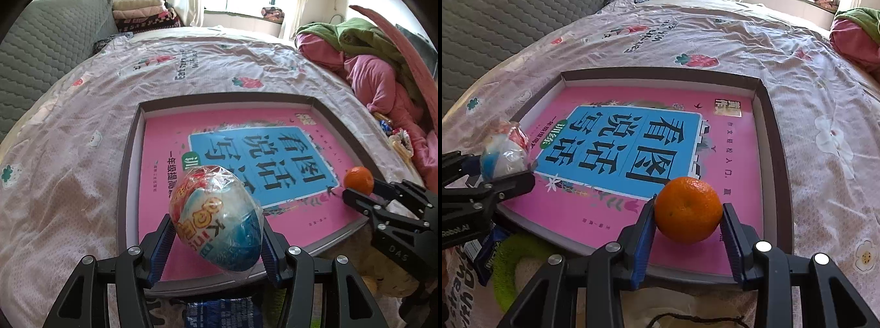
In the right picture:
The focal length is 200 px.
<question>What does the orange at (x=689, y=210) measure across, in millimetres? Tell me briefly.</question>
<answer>The width across the orange at (x=689, y=210) works out to 37 mm.</answer>
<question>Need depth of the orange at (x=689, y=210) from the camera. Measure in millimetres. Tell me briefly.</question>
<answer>The orange at (x=689, y=210) is at a depth of 100 mm.</answer>
